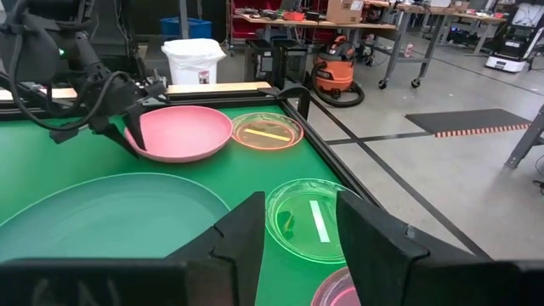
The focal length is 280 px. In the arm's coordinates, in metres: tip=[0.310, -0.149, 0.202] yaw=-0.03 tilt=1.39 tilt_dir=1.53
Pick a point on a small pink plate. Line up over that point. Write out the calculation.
Small pink plate: at (340, 292)
Spot straight below the gripper: below the picture
Gap right in the picture ≈ 0.078 m
Gap up in the picture ≈ 0.095 m
Picture right, in the arm's axes = (cos(yaw), sin(yaw)) = (cos(-0.03), sin(-0.03)) = (1.000, -0.030)
Picture up, in the arm's axes = (-sin(yaw), cos(yaw)) = (0.030, 1.000)
Move = gap right × picture right + gap up × picture up = 0.078 × (1.000, -0.030) + 0.095 × (0.030, 1.000) = (0.081, 0.093) m
New position = tip + move = (0.310, -0.149) + (0.081, 0.093) = (0.391, -0.056) m
Distance to move = √(0.081² + 0.093²) = 0.123 m
Already lined up (within 0.02 m)? 0.123 ≥ 0.02, so no
